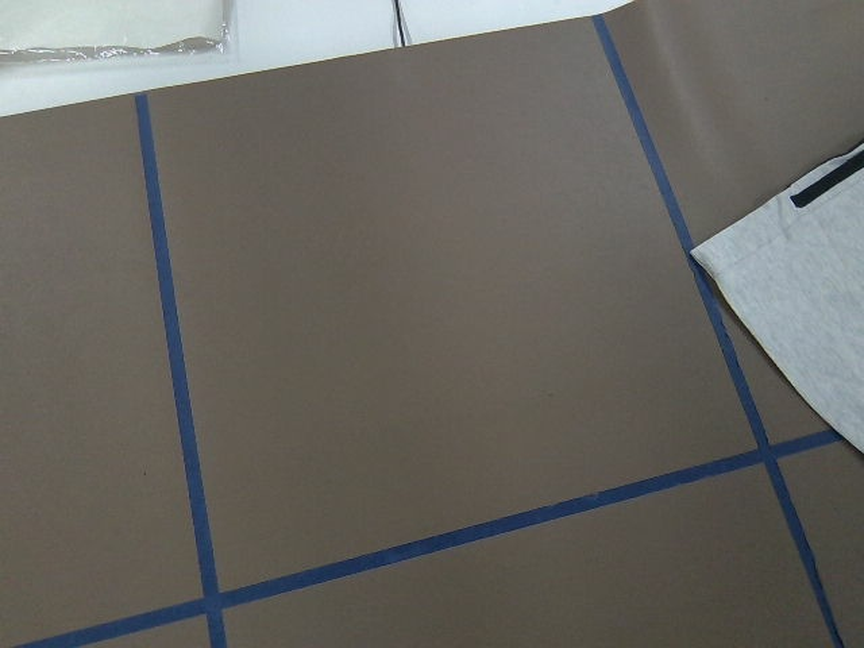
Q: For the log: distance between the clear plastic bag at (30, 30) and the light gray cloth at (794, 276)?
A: roughly 722 millimeters
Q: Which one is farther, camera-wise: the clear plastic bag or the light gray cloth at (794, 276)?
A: the clear plastic bag
